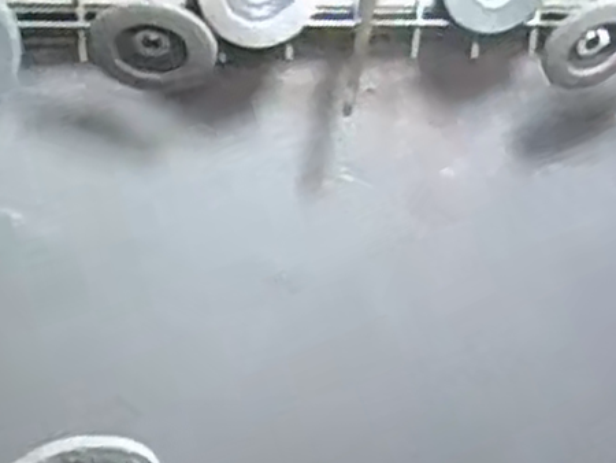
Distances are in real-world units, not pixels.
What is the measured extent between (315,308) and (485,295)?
174 millimetres

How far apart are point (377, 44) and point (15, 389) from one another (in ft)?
1.563

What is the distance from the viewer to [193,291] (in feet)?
3.416

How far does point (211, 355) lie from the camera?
1.084 meters

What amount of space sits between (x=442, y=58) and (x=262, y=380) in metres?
0.402

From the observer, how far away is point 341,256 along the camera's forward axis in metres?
1.039

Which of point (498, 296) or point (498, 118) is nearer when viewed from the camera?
point (498, 118)

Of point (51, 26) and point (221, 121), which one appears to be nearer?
point (51, 26)

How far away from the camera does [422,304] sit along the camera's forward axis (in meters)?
1.073

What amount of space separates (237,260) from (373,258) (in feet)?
0.434

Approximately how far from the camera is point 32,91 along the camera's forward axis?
33.66 inches

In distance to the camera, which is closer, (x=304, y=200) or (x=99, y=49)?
(x=99, y=49)

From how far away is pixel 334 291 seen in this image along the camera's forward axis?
41.85 inches

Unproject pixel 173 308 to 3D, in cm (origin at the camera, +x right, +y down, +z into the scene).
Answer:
(-13.2, 7.6, 104.6)

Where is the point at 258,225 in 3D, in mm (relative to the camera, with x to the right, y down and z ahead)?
(-47, -6, 1001)

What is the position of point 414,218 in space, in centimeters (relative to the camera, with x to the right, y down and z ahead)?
(10.2, -1.3, 101.9)

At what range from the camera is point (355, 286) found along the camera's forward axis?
1064 millimetres

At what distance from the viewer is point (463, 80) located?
0.913 metres

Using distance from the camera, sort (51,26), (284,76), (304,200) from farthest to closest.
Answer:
(304,200) > (284,76) > (51,26)

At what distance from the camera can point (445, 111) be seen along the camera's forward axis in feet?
3.087

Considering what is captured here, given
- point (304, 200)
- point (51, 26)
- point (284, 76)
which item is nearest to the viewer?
point (51, 26)

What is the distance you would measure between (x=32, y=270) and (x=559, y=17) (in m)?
0.510

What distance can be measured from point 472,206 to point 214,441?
0.368 meters
